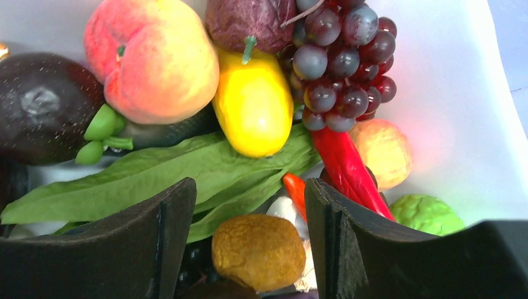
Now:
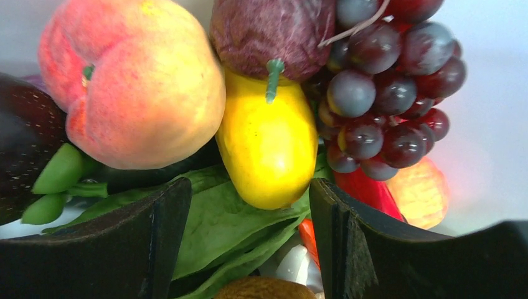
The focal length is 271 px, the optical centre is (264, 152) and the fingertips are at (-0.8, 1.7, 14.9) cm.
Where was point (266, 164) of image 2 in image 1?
[251, 120]
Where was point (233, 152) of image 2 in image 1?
[226, 112]
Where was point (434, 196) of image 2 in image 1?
[398, 154]
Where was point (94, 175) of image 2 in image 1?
[124, 130]
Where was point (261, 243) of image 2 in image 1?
[251, 187]
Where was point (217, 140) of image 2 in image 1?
[214, 105]
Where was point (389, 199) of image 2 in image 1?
[354, 152]
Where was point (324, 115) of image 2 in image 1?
[294, 82]
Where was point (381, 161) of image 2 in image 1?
[338, 113]
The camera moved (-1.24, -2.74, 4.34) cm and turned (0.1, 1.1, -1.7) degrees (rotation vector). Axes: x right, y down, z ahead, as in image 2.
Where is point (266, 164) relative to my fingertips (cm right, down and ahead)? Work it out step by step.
In image 1: (251, 120)
Lens distortion: small
Without the rotation = (251, 120) rotated by (-0.1, -1.1, 1.7) degrees = (247, 120)
Shift in y = 120 - 164 = -44 px
Pixels from centre = 120 - 152 = -32 px
Depth = (focal length × move down - pixels from centre × move ahead) / shift = (271 × (-2.74) - (-32) × 4.34) / (-44) = (-742.54 - (-138.88)) / (-44) = -603.66 / (-44) = 13.7 cm
Right of the camera = (x - centre x) × depth / focal length = (266 - 264) × 13.7 / 271 = 0.1 cm
Down from the camera = (y - centre y) × depth / focal length = (164 - 152) × 13.7 / 271 = 0.6 cm
Offset = (right, down, depth) - fingertips = (0.1, 0.6, 13.7) - (-0.8, 1.7, 14.9) = (0.9, -1.1, -1.2) cm
Between the fingers? maybe
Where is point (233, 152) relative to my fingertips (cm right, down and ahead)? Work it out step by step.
In image 1: (226, 112)
Lens distortion: small
Without the rotation = (226, 112) rotated by (-0.1, -1.1, 1.7) degrees = (222, 111)
Shift in y = 111 - 152 = -41 px
Pixels from centre = 111 - 152 = -41 px
Depth = (focal length × move down - pixels from centre × move ahead) / shift = (271 × (-2.74) - (-41) × 4.34) / (-41) = (-742.54 - (-177.94)) / (-41) = -564.6 / (-41) = 13.8 cm
Right of the camera = (x - centre x) × depth / focal length = (233 - 264) × 13.8 / 271 = -1.6 cm
Down from the camera = (y - centre y) × depth / focal length = (152 - 152) × 13.8 / 271 = 0.0 cm
Offset = (right, down, depth) - fingertips = (-1.6, 0.0, 13.8) - (-0.8, 1.7, 14.9) = (-0.8, -1.7, -1.1) cm
Between the fingers? no
